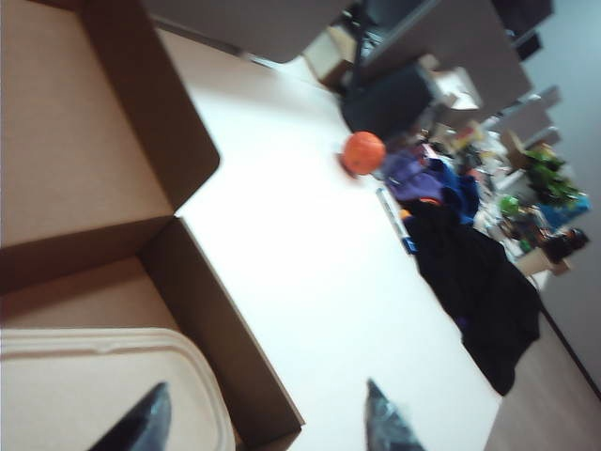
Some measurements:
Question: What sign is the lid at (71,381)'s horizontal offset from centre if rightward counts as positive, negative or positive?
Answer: Negative

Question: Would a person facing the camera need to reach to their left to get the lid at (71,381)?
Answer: No

